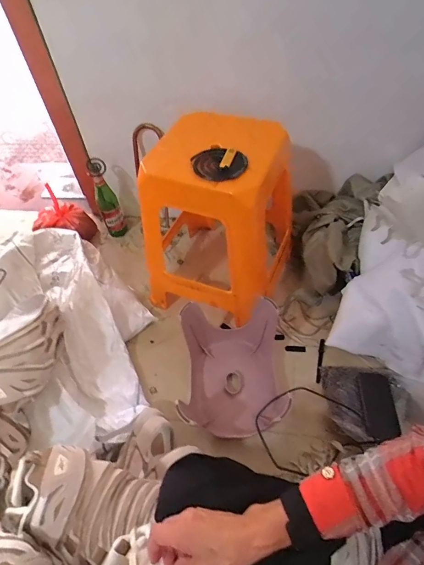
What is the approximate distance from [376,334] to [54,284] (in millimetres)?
957

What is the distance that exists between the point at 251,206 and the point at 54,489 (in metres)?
0.625

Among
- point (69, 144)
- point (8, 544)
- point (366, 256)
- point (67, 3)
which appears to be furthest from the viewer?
point (69, 144)

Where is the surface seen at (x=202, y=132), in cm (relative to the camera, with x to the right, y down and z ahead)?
(-2.3, -34.9, 84.6)

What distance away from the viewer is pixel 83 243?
123.9cm

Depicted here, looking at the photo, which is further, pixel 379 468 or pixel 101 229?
pixel 101 229

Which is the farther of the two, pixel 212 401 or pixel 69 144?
pixel 69 144

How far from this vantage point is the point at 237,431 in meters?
0.960

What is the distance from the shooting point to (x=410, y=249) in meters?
1.047

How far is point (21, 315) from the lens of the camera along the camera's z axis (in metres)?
1.044

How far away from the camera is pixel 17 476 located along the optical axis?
592mm

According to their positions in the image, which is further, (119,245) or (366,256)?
(119,245)

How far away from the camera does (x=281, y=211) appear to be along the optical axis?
1.181m

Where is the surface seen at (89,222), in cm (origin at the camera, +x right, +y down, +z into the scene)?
(-47.0, -23.1, 139.1)

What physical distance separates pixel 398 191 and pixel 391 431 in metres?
0.697

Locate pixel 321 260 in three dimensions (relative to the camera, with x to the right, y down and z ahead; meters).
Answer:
(0.321, -0.064, 1.061)

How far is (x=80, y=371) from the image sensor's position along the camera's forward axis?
1.004m

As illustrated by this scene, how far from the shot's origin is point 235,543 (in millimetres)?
380

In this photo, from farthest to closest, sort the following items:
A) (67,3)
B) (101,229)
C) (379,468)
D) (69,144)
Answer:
(101,229)
(69,144)
(67,3)
(379,468)

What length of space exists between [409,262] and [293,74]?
67.8cm

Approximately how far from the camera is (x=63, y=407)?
909 millimetres

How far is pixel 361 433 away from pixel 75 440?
691 millimetres

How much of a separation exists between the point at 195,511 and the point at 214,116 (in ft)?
2.572
